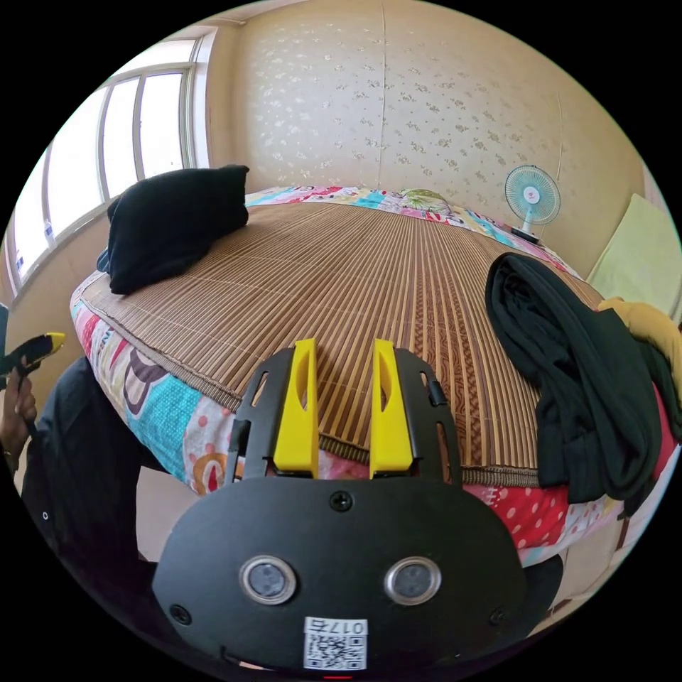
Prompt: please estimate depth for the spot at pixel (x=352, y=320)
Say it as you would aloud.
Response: Twenty-two centimetres

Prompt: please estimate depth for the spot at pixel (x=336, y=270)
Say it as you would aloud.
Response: Thirty-one centimetres

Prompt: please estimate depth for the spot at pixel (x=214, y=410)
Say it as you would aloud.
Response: Fourteen centimetres

